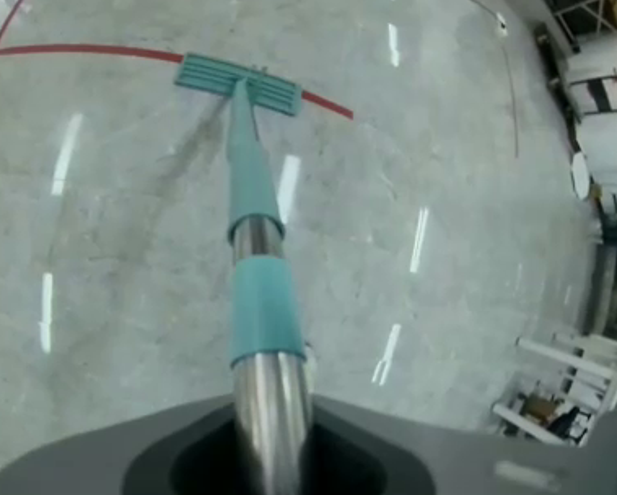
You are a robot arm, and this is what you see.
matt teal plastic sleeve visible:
Yes.
